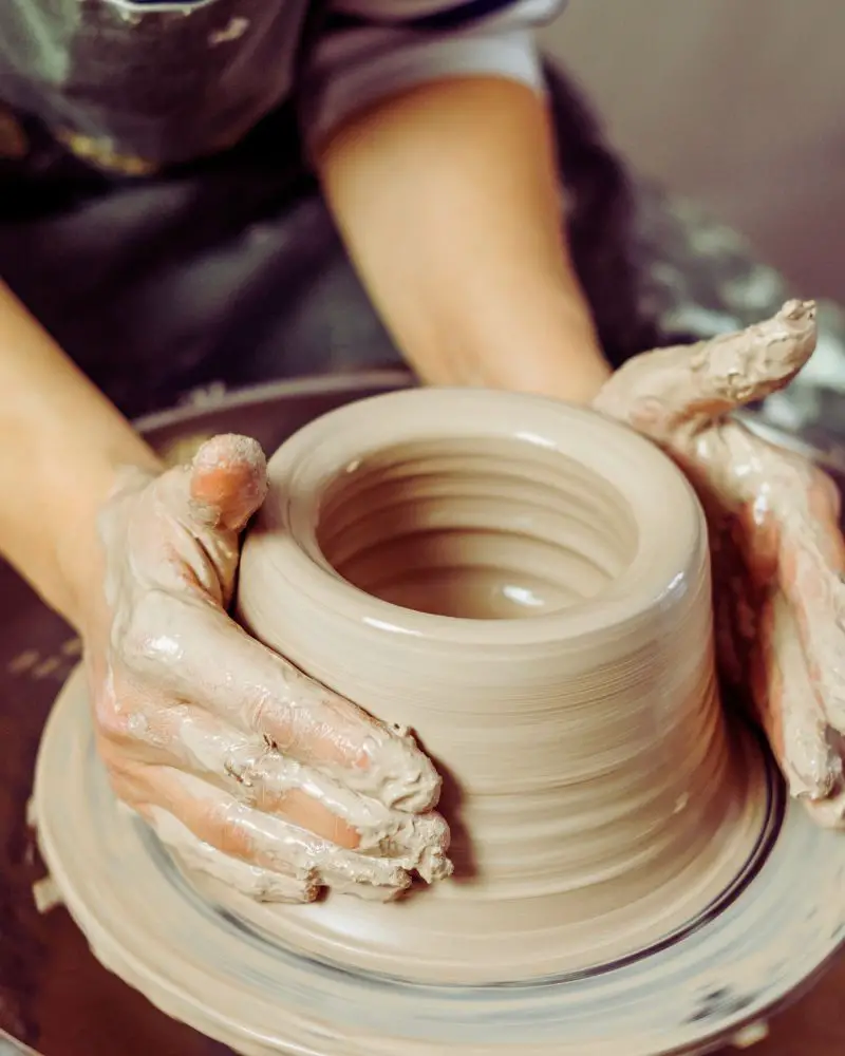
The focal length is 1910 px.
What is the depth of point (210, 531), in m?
0.63
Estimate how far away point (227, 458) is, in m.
0.60
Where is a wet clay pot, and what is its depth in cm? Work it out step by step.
Location: (512, 677)
Edges: (411, 394), (614, 960)
Size in pixels = sqrt((614 - 411)**2 + (960 - 394)**2) = 601 px
Real size ~ 20.0 cm
Distance from the camera = focal length * real size / size in pixels = 1910 * 20.0 / 601 = 63.6 cm
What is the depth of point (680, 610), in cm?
62.9
